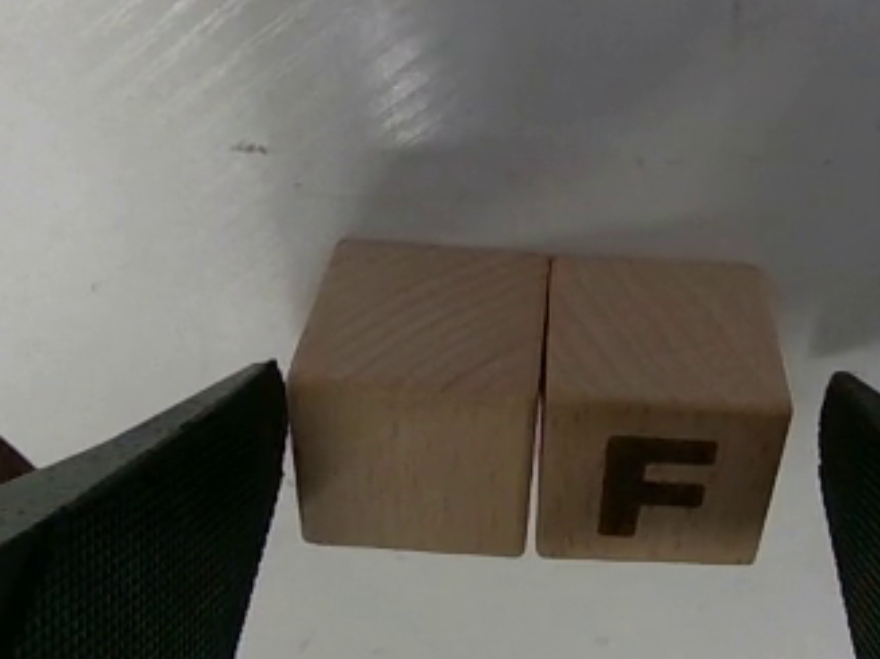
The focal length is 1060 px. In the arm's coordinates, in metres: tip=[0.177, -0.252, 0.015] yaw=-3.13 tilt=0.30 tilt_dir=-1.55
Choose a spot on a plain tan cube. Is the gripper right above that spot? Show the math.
Plain tan cube: pixel (421, 351)
Spot straight below the gripper: (546, 381)
Gap right in the picture: about -0.015 m
Gap up in the picture: about 0.016 m
Picture right, in the arm's axes = (cos(yaw), sin(yaw)) = (cos(-3.13), sin(-3.13)) = (-1.000, -0.012)
Picture up, in the arm's axes = (-sin(yaw), cos(yaw)) = (0.012, -1.000)
Move = gap right * picture right + gap up * picture up = -0.015 * (-1.000, -0.012) + 0.016 * (0.012, -1.000) = (0.015, -0.016) m
Goal = tip + move = (0.177, -0.252) + (0.015, -0.016) = (0.192, -0.268) m
Distance to move = sqrt(0.015^2 + (-0.016)^2) = 0.022 m
Lined up (within 0.02 m)? 0.022 >= 0.02, so no
